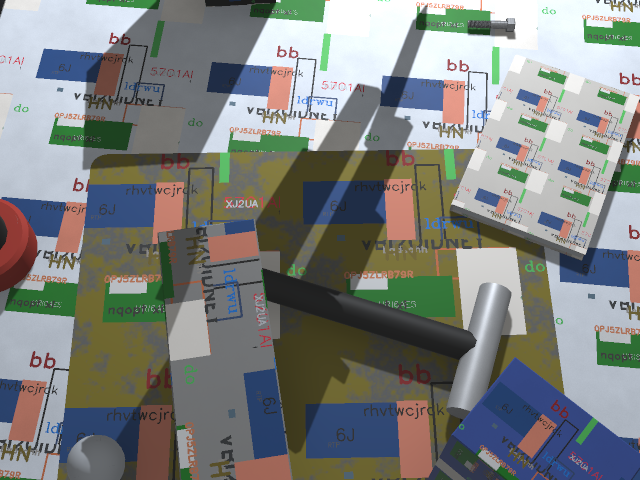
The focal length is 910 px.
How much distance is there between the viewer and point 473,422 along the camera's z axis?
536 mm

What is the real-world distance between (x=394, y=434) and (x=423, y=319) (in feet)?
0.31

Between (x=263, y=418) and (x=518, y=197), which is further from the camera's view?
(x=518, y=197)

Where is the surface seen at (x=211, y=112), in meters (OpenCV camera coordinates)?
(-0.101, -0.119, 0.845)

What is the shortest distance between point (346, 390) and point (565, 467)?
0.777 ft

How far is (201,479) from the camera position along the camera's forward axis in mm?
479

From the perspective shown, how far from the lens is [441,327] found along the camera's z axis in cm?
72.6

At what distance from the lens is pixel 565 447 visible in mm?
530

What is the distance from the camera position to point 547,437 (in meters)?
0.53

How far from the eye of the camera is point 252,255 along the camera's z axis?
537 millimetres

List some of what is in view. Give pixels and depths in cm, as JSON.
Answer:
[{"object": "bolt", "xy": [493, 24], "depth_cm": 87.9}, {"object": "hammer", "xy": [411, 328], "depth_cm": 72.5}]

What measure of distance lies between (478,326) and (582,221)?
14.2cm

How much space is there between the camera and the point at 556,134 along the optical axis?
32.31 inches

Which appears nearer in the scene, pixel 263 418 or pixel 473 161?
pixel 263 418

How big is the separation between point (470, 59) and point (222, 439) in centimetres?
51.5

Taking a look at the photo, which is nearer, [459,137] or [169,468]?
[169,468]

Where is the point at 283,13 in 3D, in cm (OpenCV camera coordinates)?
(-3.6, -22.4, 89.7)

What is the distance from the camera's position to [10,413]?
0.72m
